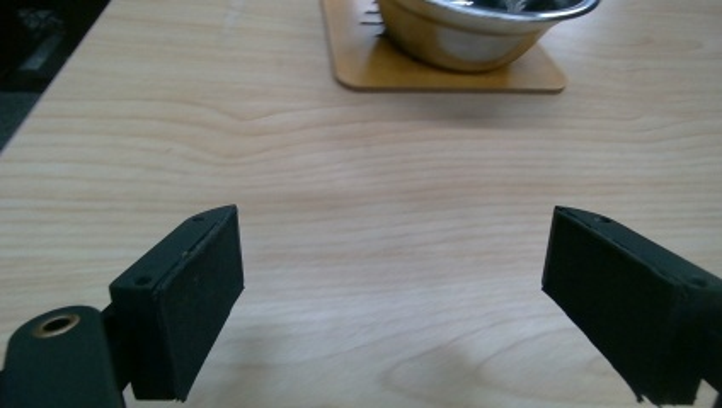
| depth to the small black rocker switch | No small black rocker switch in view. |
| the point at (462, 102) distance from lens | 203 mm. |
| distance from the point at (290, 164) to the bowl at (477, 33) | 107 mm. |
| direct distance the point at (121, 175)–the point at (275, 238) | 72 mm. |
